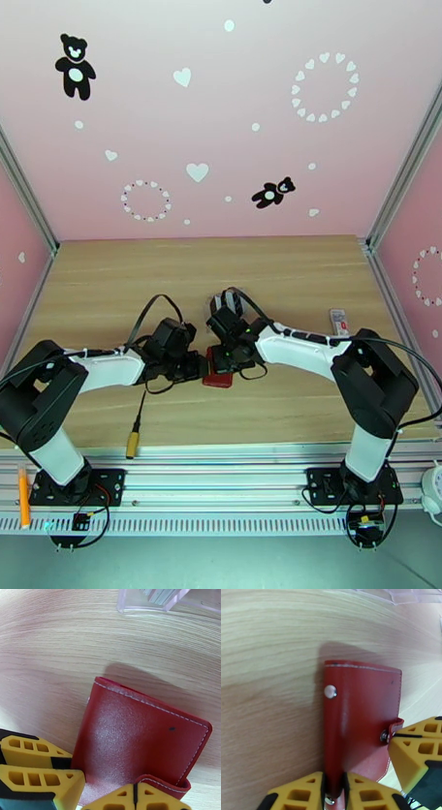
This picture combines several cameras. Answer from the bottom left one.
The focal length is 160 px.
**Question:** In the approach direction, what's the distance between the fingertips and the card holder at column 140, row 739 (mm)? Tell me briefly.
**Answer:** The card holder at column 140, row 739: 18 mm.

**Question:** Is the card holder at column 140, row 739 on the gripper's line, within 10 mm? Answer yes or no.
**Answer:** no

